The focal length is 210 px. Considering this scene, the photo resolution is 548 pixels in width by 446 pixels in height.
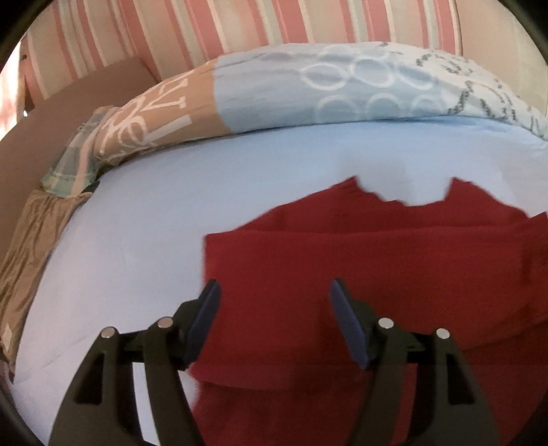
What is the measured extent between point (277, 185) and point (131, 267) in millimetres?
244

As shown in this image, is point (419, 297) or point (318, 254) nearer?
point (419, 297)

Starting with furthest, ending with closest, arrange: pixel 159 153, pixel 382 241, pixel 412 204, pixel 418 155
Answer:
1. pixel 159 153
2. pixel 418 155
3. pixel 412 204
4. pixel 382 241

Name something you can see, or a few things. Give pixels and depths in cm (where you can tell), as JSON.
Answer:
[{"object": "striped pink wall", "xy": [239, 24]}, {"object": "rolled duvet", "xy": [274, 89], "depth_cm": 36.2}, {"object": "pale blue bed sheet", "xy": [144, 219], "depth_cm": 31.9}, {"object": "red garment", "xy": [360, 274], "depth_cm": 16.4}]

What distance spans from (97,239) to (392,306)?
1.639 feet

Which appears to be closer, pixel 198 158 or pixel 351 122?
pixel 351 122

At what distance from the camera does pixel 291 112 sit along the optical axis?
37.9 centimetres

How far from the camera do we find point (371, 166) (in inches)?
10.70

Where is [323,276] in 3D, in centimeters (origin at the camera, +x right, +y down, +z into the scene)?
(4.2, 4.4, 17.2)

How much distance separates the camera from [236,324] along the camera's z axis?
163mm

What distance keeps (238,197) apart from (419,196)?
243 mm

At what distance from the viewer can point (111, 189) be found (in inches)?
18.53

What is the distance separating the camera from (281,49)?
37.2 cm

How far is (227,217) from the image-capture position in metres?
0.270

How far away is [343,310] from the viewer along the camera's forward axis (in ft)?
0.314

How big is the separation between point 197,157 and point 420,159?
0.427 metres

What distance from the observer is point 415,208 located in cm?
19.4

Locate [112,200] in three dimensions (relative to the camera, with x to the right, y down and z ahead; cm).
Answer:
(-40.8, -6.2, 41.6)
